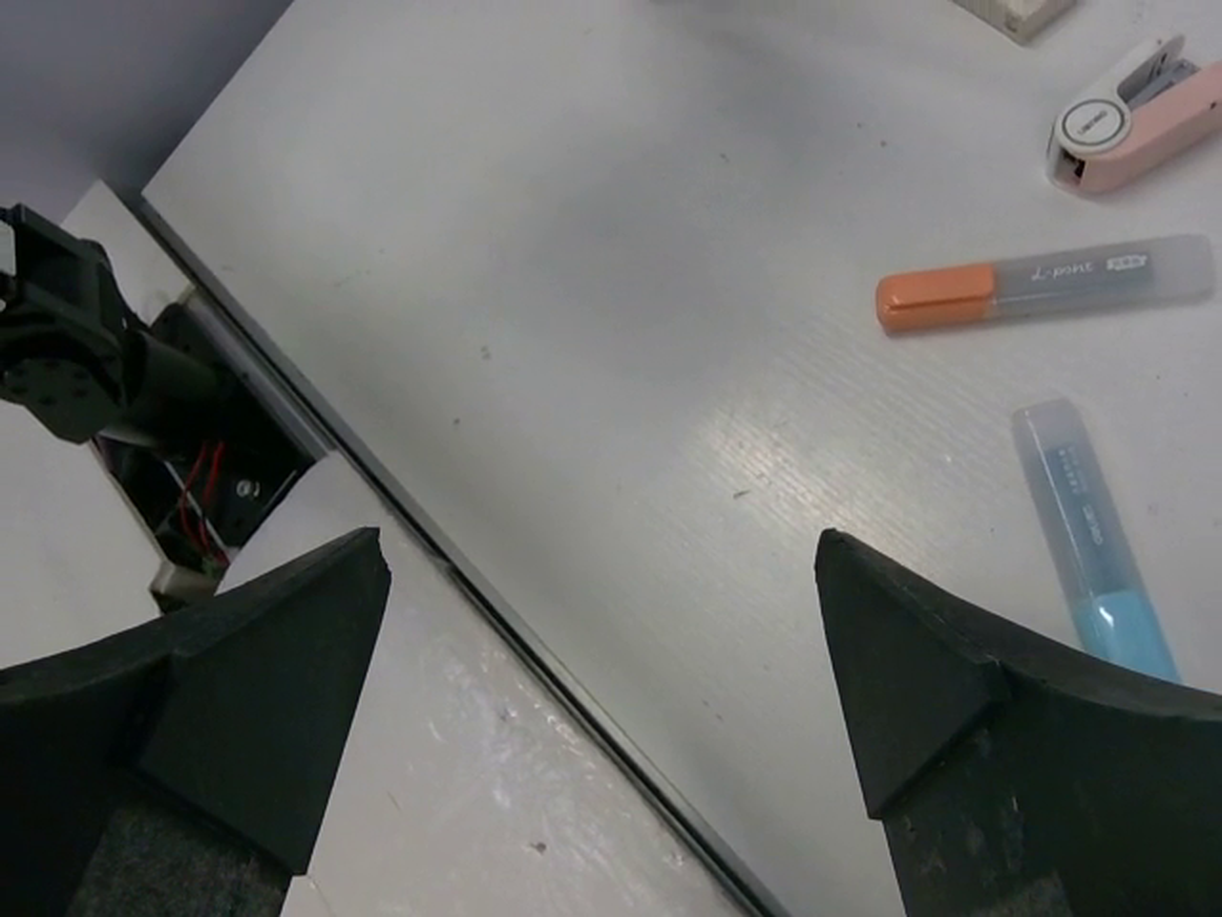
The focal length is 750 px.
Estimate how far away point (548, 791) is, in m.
0.31
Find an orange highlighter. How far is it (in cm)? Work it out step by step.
Position in the image: (1148, 272)
Endpoints: (1041, 256), (1048, 313)
Span in pixels = √((1048 - 1041)² + (313 - 256)²) = 57 px
Physical span ≈ 2.3 cm
Depth = focal length · physical span / span in pixels = 750 · 2.3 / 57 = 30.3 cm
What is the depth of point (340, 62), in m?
0.54
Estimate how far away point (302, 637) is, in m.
0.11
